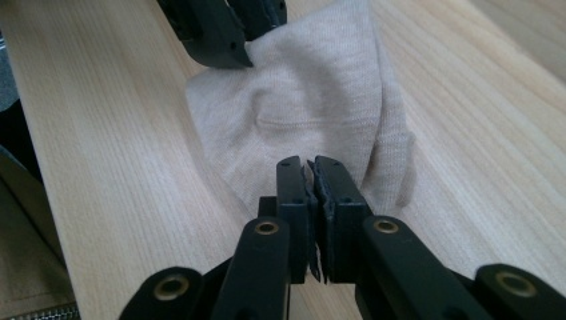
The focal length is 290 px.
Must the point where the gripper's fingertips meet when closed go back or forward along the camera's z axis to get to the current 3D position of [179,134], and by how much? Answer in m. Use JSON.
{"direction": "forward", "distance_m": 0.029}

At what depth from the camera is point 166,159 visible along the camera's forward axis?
13.7 centimetres

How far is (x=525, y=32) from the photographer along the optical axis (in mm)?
147

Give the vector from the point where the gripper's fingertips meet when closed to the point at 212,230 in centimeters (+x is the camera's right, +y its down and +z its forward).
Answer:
(-3.9, 2.4, 1.3)

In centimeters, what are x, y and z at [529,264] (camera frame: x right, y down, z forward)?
(9.7, 4.1, 11.3)

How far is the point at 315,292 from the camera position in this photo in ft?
0.375

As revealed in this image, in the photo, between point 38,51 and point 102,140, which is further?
point 38,51

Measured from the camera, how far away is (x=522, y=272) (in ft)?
0.170

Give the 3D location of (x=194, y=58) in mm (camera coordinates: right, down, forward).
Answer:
(-34, -39, 110)

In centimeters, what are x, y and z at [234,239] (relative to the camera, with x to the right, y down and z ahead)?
(-2.0, 3.4, 12.3)

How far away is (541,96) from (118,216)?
0.203 meters

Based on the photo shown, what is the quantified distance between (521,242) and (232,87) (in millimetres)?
129

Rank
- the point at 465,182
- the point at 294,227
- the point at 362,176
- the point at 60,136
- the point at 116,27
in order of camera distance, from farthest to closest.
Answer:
the point at 116,27 → the point at 60,136 → the point at 465,182 → the point at 362,176 → the point at 294,227

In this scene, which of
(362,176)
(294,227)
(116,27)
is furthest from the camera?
(116,27)

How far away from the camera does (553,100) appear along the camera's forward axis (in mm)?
134

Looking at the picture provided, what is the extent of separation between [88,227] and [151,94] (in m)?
0.070

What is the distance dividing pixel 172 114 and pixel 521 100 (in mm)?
167

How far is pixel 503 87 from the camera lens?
0.138 meters

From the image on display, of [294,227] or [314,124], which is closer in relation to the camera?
[294,227]

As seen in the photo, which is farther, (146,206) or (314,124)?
(146,206)

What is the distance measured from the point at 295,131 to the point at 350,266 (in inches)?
2.06

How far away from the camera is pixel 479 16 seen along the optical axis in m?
0.152

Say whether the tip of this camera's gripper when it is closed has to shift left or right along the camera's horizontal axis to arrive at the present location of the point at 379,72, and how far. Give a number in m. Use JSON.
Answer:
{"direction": "right", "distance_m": 0.021}

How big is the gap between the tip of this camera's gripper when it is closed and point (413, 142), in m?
0.054

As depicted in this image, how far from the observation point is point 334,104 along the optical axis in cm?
9.4

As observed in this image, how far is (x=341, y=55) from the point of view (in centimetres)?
9.0

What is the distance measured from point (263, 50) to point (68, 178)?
4.45 inches
